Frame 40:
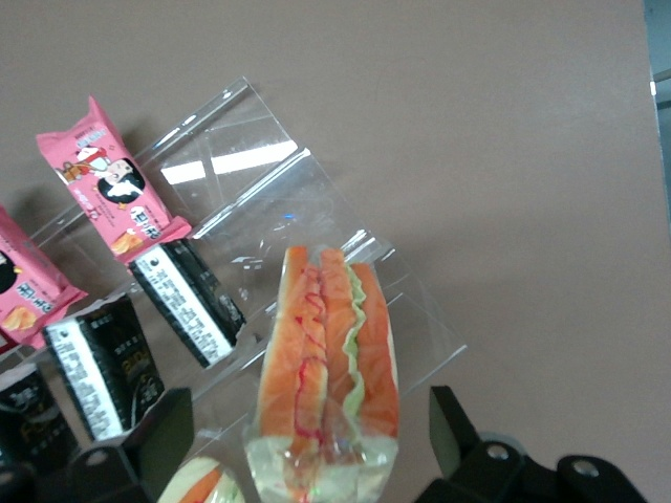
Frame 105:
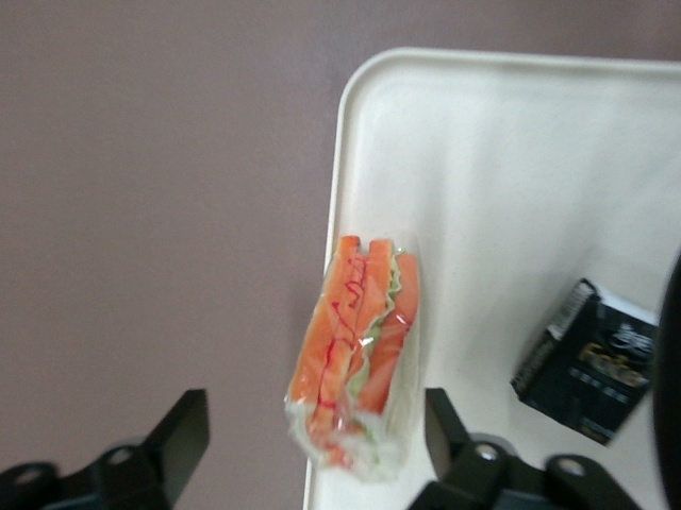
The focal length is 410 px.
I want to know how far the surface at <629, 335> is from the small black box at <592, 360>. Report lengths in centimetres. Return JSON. {"value_cm": 2.1}
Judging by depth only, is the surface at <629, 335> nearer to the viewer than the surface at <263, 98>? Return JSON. {"value": true}
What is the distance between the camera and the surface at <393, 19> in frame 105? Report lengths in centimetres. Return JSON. {"value_cm": 21.9}
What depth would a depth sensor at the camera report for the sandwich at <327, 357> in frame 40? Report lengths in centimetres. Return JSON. {"value_cm": 15.2}
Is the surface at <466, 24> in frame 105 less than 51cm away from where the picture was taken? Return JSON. {"value": true}
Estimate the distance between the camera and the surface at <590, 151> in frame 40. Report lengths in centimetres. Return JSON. {"value_cm": 38.7}
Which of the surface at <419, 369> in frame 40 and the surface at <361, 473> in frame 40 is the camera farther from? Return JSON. {"value": "surface at <419, 369> in frame 40"}
